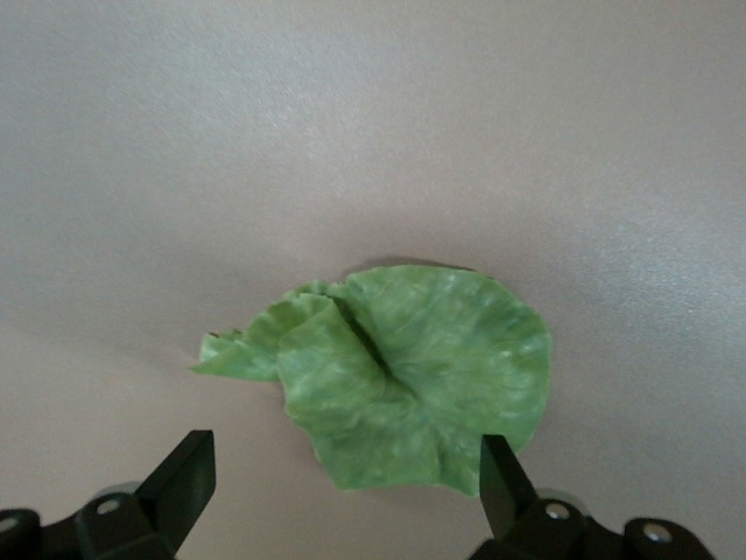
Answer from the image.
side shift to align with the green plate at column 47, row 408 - green plate not found
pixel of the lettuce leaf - column 396, row 373
